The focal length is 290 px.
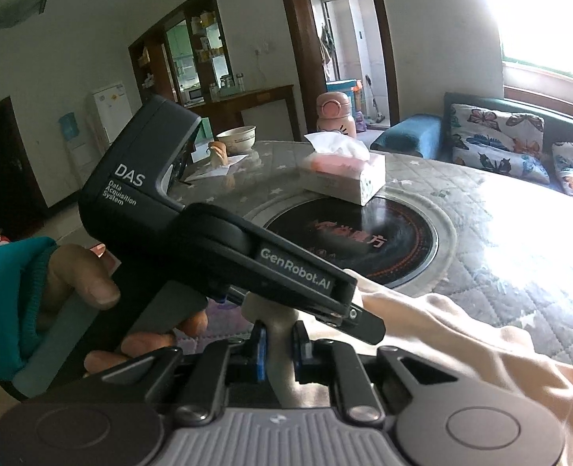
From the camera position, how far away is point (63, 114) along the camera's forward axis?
2991mm

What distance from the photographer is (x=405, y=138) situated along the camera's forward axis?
1208 millimetres

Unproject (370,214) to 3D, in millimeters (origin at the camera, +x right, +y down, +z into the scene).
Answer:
(121, -27, 407)

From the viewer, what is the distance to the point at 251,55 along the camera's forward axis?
2.44m

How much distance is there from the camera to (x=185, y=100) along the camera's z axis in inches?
163.15

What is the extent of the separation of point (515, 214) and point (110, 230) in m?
0.49

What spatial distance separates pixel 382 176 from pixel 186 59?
4.55 meters

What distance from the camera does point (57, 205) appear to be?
10.867 feet

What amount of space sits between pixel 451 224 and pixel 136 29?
4.90 meters

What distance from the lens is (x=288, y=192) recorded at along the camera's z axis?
0.51m

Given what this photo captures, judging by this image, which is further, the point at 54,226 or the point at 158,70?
the point at 158,70

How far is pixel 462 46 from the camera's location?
1.34 metres

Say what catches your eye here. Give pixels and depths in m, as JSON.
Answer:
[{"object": "tissue box", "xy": [343, 173], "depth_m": 0.425}]

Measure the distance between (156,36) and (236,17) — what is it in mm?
2001

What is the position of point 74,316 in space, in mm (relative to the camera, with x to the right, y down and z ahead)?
(-111, 41, 118)

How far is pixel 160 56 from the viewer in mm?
3552

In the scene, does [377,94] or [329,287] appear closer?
[329,287]

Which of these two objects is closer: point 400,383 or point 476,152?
point 400,383
